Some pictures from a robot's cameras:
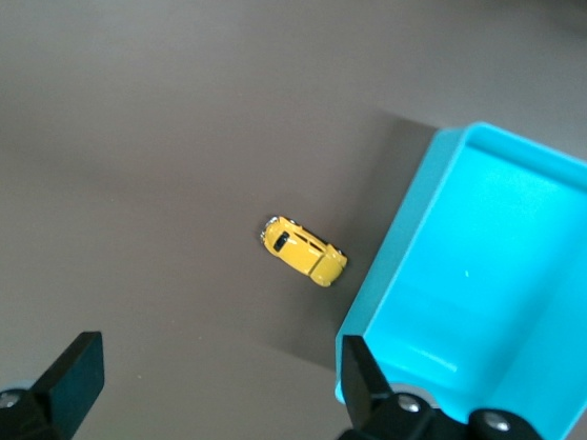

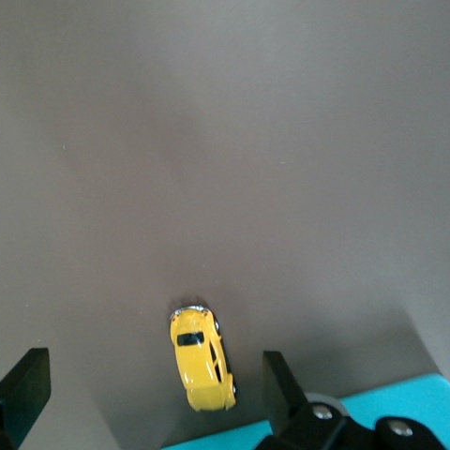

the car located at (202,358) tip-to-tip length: 10 centimeters
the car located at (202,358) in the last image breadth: 5 centimeters
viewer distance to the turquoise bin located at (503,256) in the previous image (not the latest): 49 centimeters
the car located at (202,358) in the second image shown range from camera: 33 centimeters
